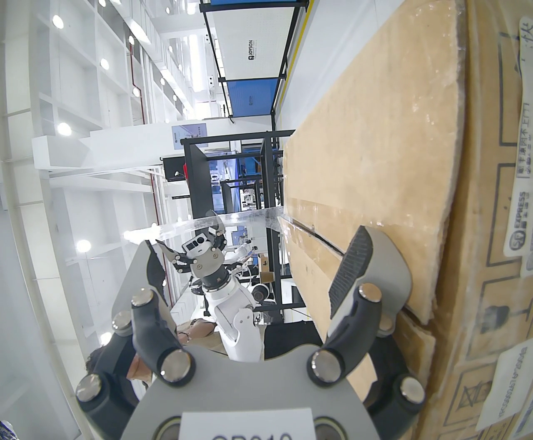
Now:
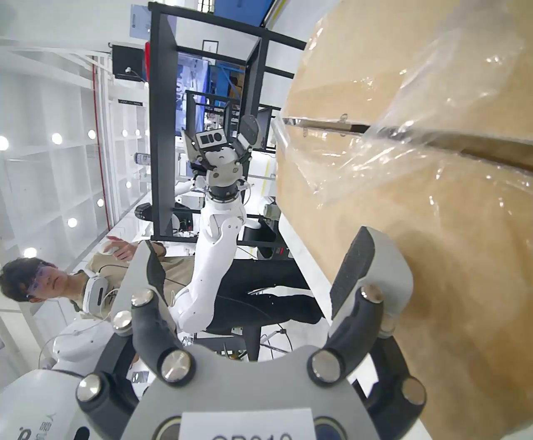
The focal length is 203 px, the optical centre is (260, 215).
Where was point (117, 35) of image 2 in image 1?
[165, 149]
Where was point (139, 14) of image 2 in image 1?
[179, 132]
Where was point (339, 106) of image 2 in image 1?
[296, 209]
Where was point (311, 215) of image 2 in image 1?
[305, 289]
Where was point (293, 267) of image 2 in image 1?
hidden
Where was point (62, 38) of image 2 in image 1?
[125, 160]
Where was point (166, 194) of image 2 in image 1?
hidden
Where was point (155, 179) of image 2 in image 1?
hidden
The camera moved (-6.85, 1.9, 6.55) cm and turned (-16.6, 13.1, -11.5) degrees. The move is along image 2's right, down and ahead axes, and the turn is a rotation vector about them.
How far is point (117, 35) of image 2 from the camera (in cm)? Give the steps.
In image 1: (165, 149)
Lens distortion: too large to triangulate
Estimated depth ~ 221.6 cm
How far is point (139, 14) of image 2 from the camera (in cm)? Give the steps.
In image 1: (179, 132)
Lens distortion: too large to triangulate
Estimated depth ~ 215.2 cm
